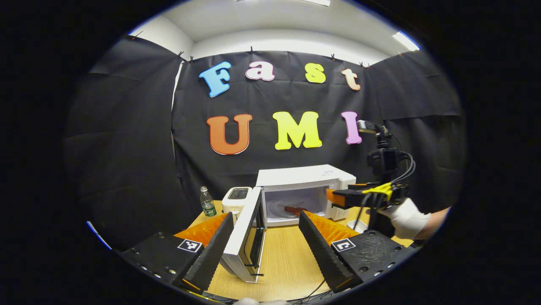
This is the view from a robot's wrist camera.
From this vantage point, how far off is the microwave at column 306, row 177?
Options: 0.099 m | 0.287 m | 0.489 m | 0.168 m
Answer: 0.489 m
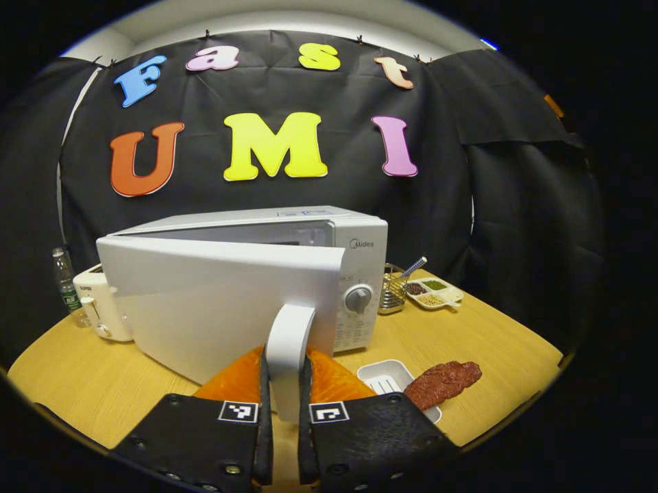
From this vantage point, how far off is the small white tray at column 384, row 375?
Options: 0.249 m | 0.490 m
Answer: 0.249 m
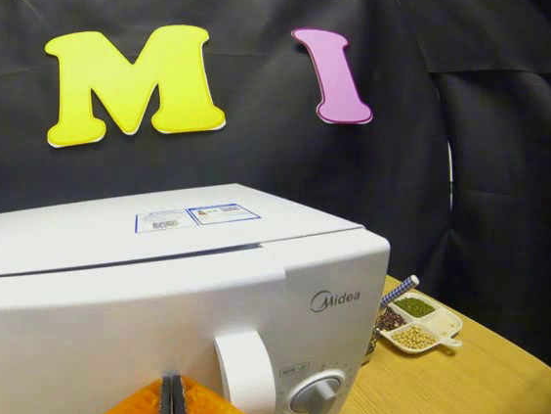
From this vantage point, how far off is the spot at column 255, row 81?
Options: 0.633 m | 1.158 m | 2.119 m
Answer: 0.633 m
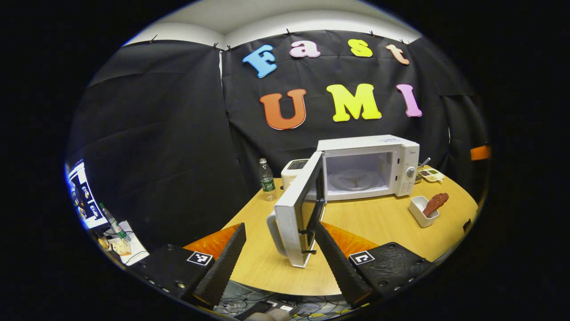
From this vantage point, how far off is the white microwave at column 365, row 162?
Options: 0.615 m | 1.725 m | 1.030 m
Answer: 0.615 m
